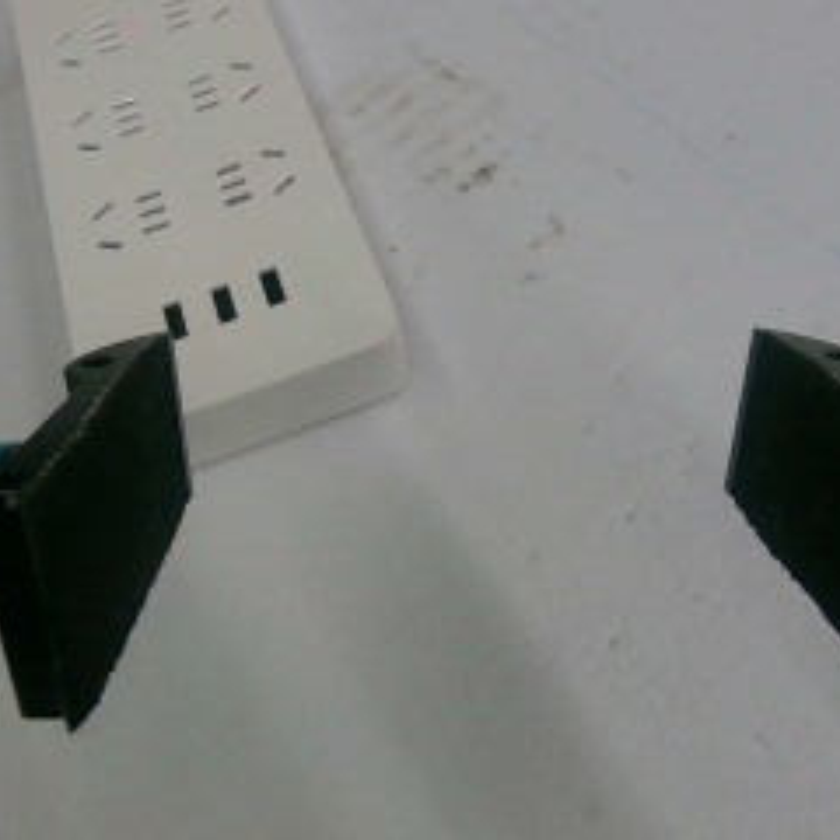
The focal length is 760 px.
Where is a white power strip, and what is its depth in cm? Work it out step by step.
Location: (211, 246)
Edge pixels: (58, 250), (328, 154)
Size in pixels = √((328 - 58)² + (250 - 154)²) = 287 px
Actual size ≈ 8.4 cm
Distance = focal length × actual size / size in pixels = 760 × 8.4 / 287 = 22.2 cm
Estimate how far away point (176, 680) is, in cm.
19.3
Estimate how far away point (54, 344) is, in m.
0.242
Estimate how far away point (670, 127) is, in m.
0.256
